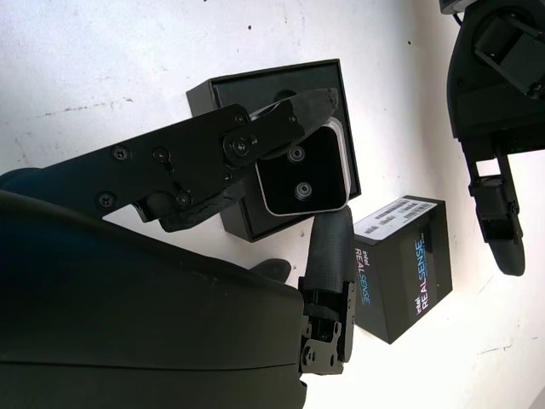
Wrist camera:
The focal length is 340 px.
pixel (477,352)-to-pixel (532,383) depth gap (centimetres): 12
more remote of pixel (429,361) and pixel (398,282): pixel (429,361)
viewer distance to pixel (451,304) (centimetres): 39
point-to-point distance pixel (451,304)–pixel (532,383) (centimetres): 35
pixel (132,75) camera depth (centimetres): 18
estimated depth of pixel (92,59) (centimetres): 17
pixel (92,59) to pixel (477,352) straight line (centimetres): 53
